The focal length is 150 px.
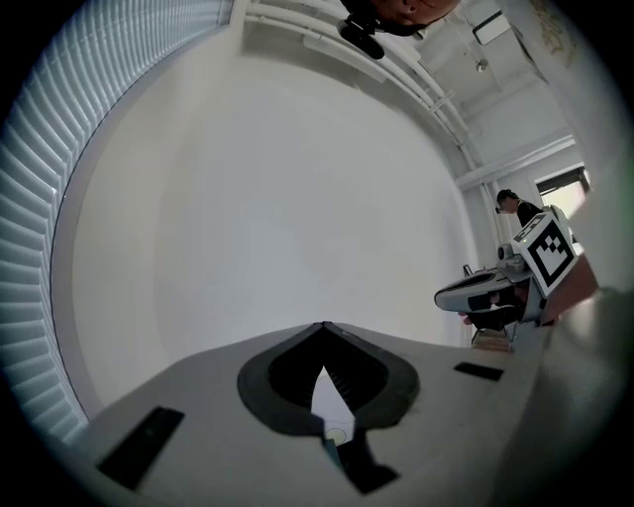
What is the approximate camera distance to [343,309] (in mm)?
493

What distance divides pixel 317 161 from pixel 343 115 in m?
0.514

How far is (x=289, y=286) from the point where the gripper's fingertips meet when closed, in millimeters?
343

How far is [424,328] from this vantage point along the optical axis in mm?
664

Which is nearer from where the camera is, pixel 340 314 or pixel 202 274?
pixel 202 274

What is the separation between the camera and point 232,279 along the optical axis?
0.373 m

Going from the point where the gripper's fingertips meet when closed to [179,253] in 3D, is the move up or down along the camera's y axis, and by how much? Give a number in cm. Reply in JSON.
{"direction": "up", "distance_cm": 4.7}

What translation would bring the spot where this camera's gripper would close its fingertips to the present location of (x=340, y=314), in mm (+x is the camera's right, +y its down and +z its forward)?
(65, 161, 375)

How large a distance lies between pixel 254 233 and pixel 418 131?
2.130 meters

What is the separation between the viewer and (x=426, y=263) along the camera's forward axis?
75.3cm

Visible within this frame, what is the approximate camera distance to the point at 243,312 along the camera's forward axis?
1.208ft

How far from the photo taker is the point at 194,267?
33.5 centimetres

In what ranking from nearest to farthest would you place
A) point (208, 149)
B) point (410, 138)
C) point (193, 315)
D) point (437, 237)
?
point (193, 315) → point (208, 149) → point (437, 237) → point (410, 138)

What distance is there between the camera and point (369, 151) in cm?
73.2

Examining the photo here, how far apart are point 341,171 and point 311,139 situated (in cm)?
20.4

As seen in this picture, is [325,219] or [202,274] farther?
[325,219]

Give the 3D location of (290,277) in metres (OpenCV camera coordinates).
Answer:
(-0.085, 0.079, 0.442)

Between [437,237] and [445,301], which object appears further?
[437,237]

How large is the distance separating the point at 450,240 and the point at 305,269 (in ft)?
4.045

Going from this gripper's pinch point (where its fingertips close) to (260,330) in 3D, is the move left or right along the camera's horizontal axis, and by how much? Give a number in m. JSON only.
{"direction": "left", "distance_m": 0.173}

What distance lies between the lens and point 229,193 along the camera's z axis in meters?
0.405

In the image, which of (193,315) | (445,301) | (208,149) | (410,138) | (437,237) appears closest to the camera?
(445,301)

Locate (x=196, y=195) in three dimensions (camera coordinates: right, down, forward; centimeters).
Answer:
(-36.8, -17.0, 36.0)

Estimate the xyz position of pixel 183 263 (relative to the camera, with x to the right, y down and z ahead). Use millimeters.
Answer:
(-366, 33, 323)

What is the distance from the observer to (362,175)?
25.86 inches

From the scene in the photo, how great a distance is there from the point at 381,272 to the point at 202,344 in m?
0.665

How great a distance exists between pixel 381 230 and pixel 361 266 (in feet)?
0.704
